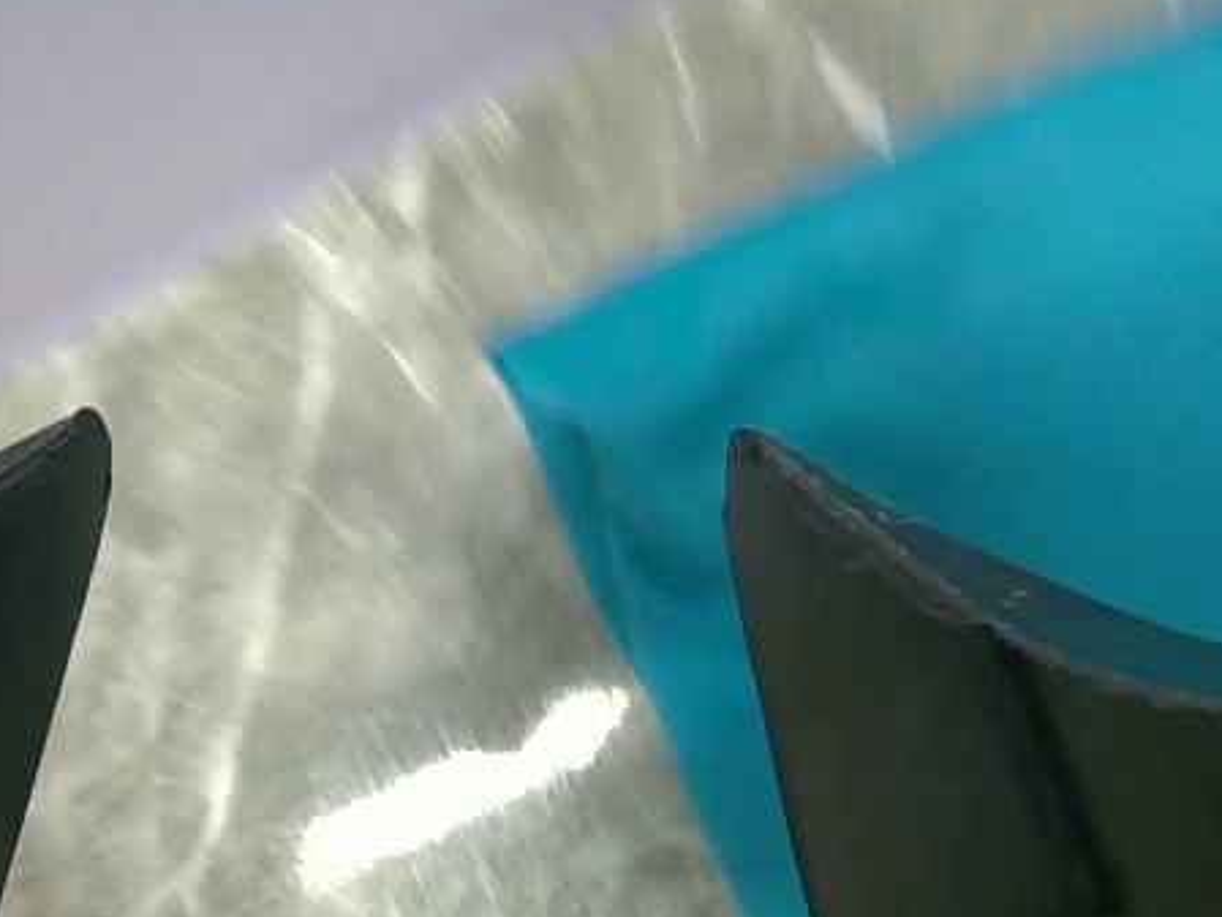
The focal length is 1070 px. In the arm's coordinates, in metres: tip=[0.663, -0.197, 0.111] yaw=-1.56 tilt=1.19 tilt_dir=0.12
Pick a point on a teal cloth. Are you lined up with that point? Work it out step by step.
Teal cloth: pixel (1049, 327)
Where the gripper would land, going straight down: (547, 520)
Gap right in the image ≈ 0.102 m
Gap up in the image ≈ 0.034 m
Image right, in the arm's axes = (cos(yaw), sin(yaw)) = (cos(-1.56), sin(-1.56)) = (0.011, -1.000)
Image up, in the arm's axes = (-sin(yaw), cos(yaw)) = (1.000, 0.011)
Move = gap right × image right + gap up × image up = 0.102 × (0.011, -1.000) + 0.034 × (1.000, 0.011) = (0.035, -0.102) m
Target = tip + move = (0.663, -0.197) + (0.035, -0.102) = (0.698, -0.299) m
Distance to move = √(0.035² + (-0.102)²) = 0.108 m
Lined up (within 0.02 m)? 0.108 ≥ 0.02, so no
